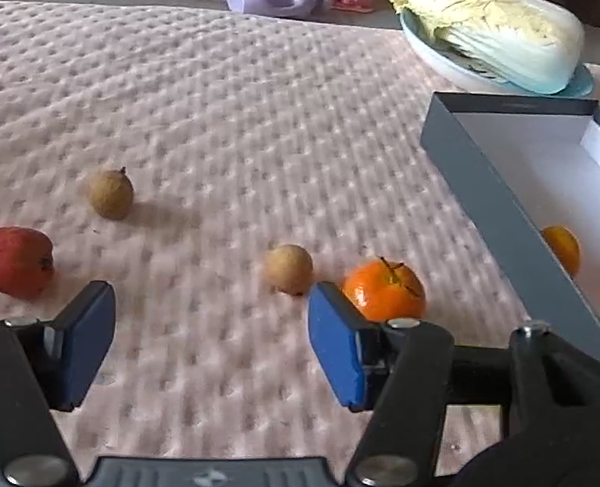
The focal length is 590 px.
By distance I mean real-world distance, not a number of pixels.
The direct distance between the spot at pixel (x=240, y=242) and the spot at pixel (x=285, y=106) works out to 15.0 cm.
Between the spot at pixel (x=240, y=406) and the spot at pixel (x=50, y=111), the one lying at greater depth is the spot at pixel (x=50, y=111).
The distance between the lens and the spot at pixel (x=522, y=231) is 31.7 cm.
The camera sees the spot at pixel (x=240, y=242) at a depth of 31.8 cm.
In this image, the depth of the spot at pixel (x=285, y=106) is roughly 42.8 cm.
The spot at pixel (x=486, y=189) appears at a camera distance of 34.8 cm.
